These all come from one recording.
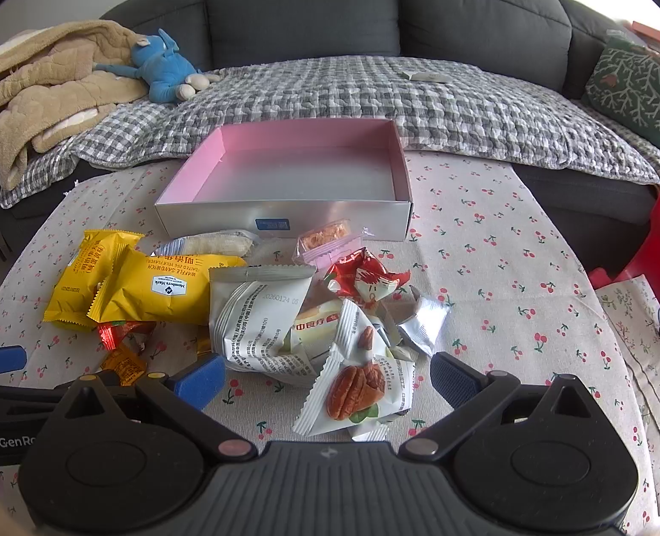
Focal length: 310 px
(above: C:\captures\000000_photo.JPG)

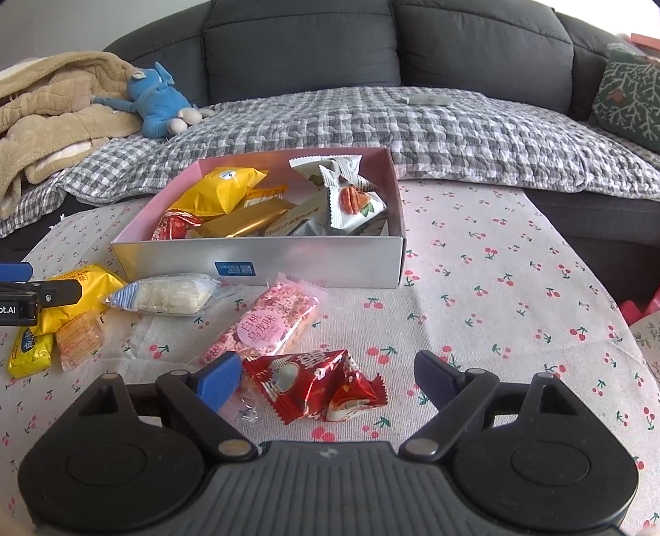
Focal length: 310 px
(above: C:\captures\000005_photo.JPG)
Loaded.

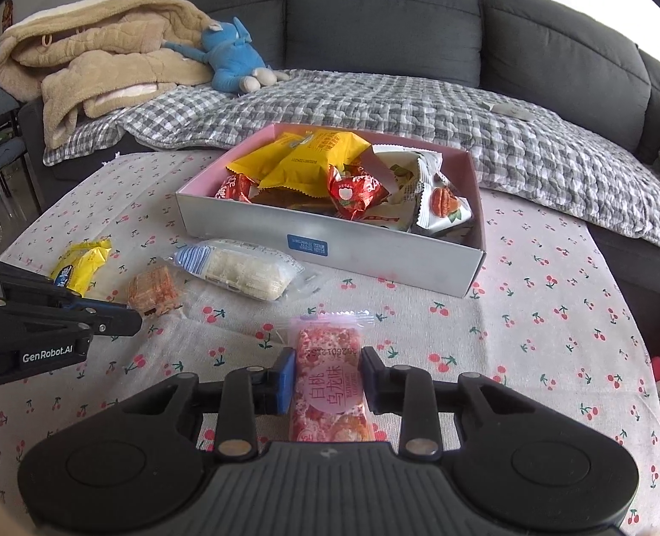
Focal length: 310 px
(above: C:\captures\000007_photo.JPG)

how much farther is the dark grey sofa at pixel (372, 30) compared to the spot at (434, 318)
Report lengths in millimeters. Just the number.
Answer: 470
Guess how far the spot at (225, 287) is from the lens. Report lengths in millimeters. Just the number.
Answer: 219
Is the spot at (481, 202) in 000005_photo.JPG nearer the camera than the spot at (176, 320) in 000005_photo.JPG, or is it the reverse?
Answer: spot at (176, 320) in 000005_photo.JPG
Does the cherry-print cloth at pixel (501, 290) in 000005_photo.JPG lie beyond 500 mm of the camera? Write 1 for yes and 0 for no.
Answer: 0
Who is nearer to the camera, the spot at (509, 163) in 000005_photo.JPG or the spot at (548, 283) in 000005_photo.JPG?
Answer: spot at (548, 283) in 000005_photo.JPG
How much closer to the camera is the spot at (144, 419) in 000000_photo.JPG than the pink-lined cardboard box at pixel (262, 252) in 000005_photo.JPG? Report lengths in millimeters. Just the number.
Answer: 150
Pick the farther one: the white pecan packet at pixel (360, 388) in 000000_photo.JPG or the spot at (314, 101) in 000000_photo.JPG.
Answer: spot at (314, 101) in 000000_photo.JPG
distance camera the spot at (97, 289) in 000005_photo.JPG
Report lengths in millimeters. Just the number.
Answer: 225
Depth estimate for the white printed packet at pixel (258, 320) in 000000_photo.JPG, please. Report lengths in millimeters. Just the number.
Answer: 162
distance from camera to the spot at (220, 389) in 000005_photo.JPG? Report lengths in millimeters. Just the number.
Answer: 103
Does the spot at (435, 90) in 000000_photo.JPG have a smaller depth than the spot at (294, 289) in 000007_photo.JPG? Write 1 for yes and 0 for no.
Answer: 0
